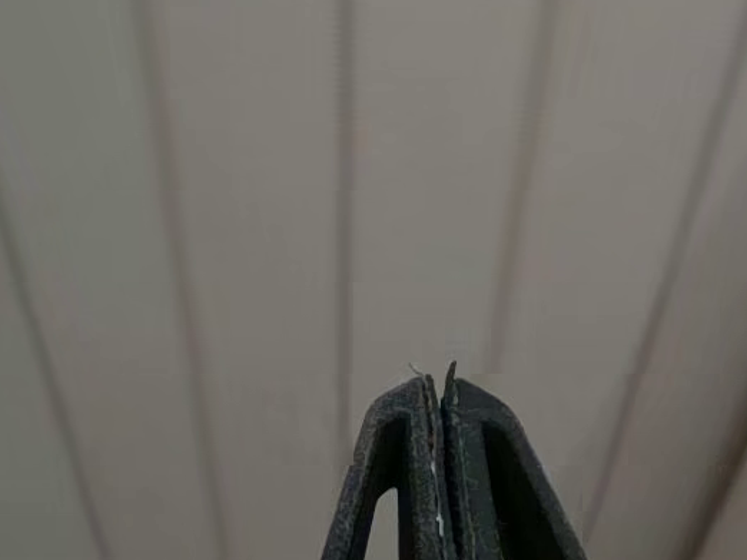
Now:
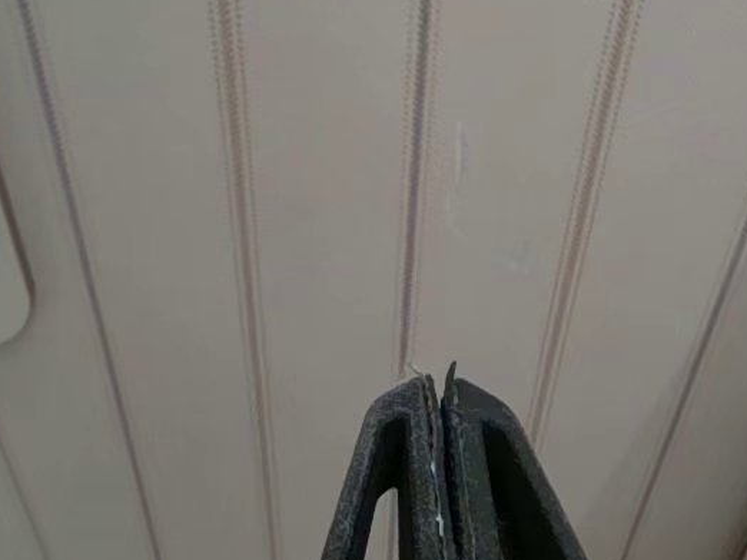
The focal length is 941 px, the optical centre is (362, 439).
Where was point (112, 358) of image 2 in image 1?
[50, 371]
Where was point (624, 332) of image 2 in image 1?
[564, 342]
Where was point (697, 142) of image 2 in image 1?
[625, 152]
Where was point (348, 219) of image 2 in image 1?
[280, 231]
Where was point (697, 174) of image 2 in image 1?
[627, 183]
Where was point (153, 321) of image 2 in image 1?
[90, 334]
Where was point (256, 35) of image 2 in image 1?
[177, 47]
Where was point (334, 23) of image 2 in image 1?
[254, 35]
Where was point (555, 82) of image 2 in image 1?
[480, 92]
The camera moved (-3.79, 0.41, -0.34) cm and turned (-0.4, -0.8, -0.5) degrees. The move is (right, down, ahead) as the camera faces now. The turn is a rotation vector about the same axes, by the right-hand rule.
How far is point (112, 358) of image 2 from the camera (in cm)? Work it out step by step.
In image 1: (50, 371)
Lens distortion: small
With the camera's turn undone = (50, 371) rotated by (0.4, 0.8, 0.5) degrees = (65, 362)
Shift in x = 65 − 112 = -47 px
Pixels from centre = 65 − 362 = -297 px
Depth = (focal length × move right − pixels from centre × move ahead) ÷ shift = (941 × (-3.79) − (-297) × (-0.34)) ÷ (-47) = (-3566.39 − 100.98) ÷ (-47) = -3667.37 ÷ (-47) = 78.0 cm
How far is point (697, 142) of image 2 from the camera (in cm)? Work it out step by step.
In image 1: (625, 152)
Lens distortion: small
With the camera's turn undone = (625, 152) rotated by (0.4, 0.8, 0.5) degrees = (642, 146)
Shift in x = 642 − 697 = -55 px
Pixels from centre = 642 − 362 = 280 px
Depth = (focal length × move right − pixels from centre × move ahead) ÷ shift = (941 × (-3.79) − 280 × (-0.34)) ÷ (-55) = (-3566.39 − (-95.2)) ÷ (-55) = -3471.19 ÷ (-55) = 63.1 cm
